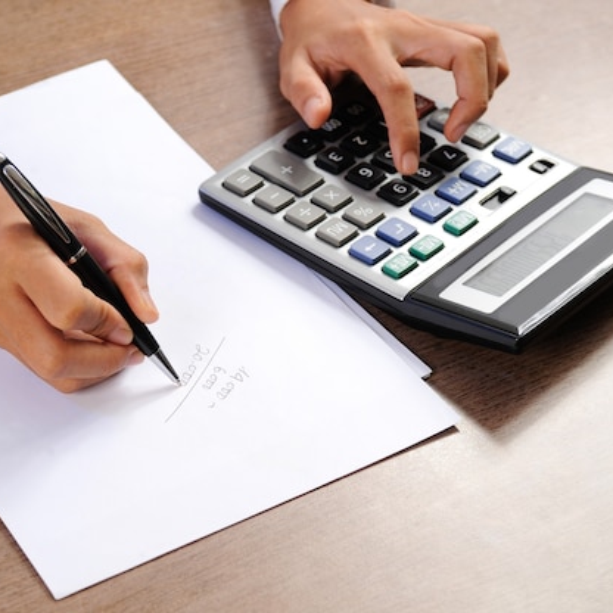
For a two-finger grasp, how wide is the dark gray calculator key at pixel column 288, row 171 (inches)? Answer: 0.6 inches
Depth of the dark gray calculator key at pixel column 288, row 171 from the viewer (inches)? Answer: 32.1 inches
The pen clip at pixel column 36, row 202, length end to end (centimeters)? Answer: 4.6 centimeters
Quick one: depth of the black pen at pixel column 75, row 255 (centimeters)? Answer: 72.8 centimeters
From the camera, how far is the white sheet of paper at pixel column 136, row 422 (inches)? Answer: 28.6 inches
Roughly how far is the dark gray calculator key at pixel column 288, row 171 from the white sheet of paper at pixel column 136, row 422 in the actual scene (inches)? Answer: 6.5 inches
